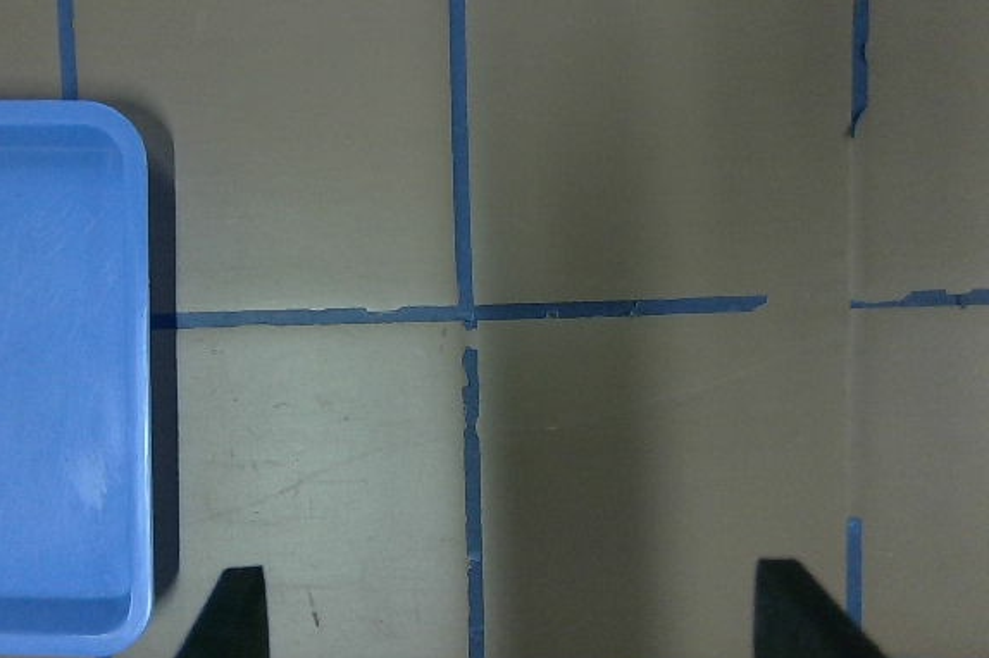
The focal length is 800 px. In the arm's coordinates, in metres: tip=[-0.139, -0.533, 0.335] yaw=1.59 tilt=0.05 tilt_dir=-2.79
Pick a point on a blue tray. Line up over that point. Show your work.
Blue tray: at (18, 285)
Going straight down, the gripper lands at: (471, 352)
Offset right in the image ≈ -0.281 m
Offset up in the image ≈ 0.044 m
Image right, in the arm's axes = (cos(yaw), sin(yaw)) = (cos(1.59), sin(1.59)) = (-0.019, 1.000)
Image up, in the arm's axes = (-sin(yaw), cos(yaw)) = (-1.000, -0.019)
Move = offset right · image right + offset up · image up = -0.281 · (-0.019, 1.000) + 0.044 · (-1.000, -0.019) = (-0.039, -0.282) m
Target = tip + move = (-0.139, -0.533) + (-0.039, -0.282) = (-0.178, -0.815) m
Distance to move = √((-0.039)² + (-0.282)²) = 0.285 m
Lined up already (within 0.02 m)? 0.285 ≥ 0.02, so no
